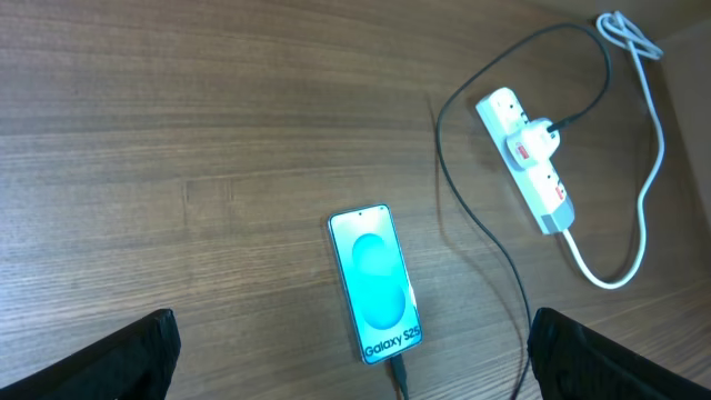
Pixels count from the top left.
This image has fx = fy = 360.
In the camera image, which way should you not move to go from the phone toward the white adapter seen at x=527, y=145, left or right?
Left.

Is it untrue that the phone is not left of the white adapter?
Yes.

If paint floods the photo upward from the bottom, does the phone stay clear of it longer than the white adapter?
No.

